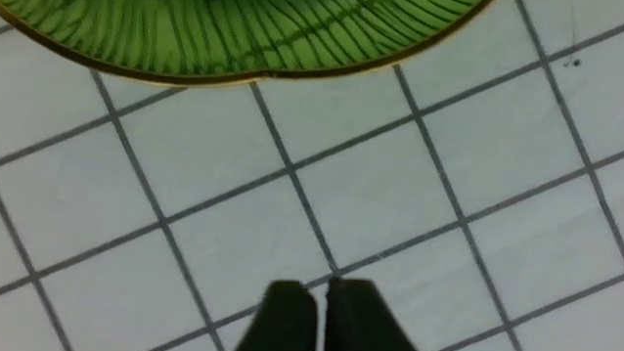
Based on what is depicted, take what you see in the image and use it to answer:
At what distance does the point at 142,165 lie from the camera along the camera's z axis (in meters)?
0.30

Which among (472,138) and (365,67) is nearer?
(365,67)

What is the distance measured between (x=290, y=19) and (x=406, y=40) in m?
0.04

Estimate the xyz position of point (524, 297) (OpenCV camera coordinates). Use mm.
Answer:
(75, 43, 314)

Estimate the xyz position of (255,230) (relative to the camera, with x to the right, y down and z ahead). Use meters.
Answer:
(-0.019, 0.019, 0.305)

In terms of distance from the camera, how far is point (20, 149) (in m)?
0.29

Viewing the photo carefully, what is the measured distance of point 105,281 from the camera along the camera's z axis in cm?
30.3

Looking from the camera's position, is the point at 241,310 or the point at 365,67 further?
the point at 241,310

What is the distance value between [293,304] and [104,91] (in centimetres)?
20.4

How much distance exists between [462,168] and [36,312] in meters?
0.15

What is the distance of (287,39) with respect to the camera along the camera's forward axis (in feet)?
0.91

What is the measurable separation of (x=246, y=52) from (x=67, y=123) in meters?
0.07

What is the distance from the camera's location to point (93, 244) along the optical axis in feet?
0.99

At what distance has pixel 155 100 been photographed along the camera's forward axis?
0.972 feet

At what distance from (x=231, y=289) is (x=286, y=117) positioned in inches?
2.46

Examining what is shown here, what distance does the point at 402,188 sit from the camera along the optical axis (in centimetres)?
30.7

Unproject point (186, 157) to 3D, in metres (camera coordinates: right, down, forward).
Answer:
(-0.043, -0.006, 0.300)

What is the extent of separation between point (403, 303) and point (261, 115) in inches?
3.24

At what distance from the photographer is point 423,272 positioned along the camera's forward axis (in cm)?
31.1

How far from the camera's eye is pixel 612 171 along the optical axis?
0.31 m
